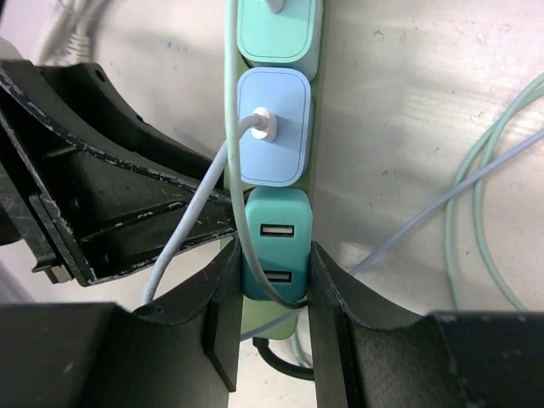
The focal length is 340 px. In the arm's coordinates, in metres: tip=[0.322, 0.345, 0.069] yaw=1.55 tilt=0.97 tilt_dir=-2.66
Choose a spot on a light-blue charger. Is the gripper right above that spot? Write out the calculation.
Light-blue charger: at (274, 163)
Where the gripper would land: (332, 234)
Gap right in the image ≈ 0.010 m, after correcting for the viewing angle (in raw pixels, the point is left of the landing spot)
Gap up in the image ≈ 0.036 m
Image right, in the arm's axes = (cos(yaw), sin(yaw)) = (cos(1.55), sin(1.55)) = (0.021, 1.000)
Image up, in the arm's axes = (-sin(yaw), cos(yaw)) = (-1.000, 0.021)
Move = gap right · image right + gap up · image up = 0.010 · (0.021, 1.000) + 0.036 · (-1.000, 0.021) = (-0.036, 0.011) m
Goal = tip + move = (0.322, 0.345) + (-0.036, 0.011) = (0.286, 0.356) m
Distance to move = √((-0.036)² + 0.011²) = 0.038 m
Lined up (within 0.02 m)? 0.038 ≥ 0.02, so no
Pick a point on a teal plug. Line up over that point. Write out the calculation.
Teal plug: at (278, 212)
Where the gripper would land: (332, 234)
Gap right in the image ≈ 0.014 m, after correcting for the viewing angle (in raw pixels, the point is left of the landing spot)
Gap up in the image ≈ 0.017 m
Image right, in the arm's axes = (cos(yaw), sin(yaw)) = (cos(1.55), sin(1.55)) = (0.021, 1.000)
Image up, in the arm's axes = (-sin(yaw), cos(yaw)) = (-1.000, 0.021)
Move = gap right · image right + gap up · image up = 0.014 · (0.021, 1.000) + 0.017 · (-1.000, 0.021) = (-0.017, 0.014) m
Goal = tip + move = (0.322, 0.345) + (-0.017, 0.014) = (0.305, 0.359) m
Distance to move = √((-0.017)² + 0.014²) = 0.022 m
Lined up to begin with (within 0.02 m)? 0.022 ≥ 0.02, so no
